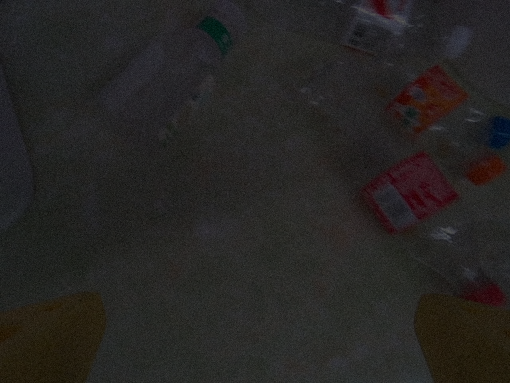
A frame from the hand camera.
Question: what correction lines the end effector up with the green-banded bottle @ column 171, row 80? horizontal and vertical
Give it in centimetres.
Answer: 7.7cm to the left and 2.5cm up

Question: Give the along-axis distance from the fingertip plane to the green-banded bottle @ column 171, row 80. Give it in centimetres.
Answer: 21.2cm

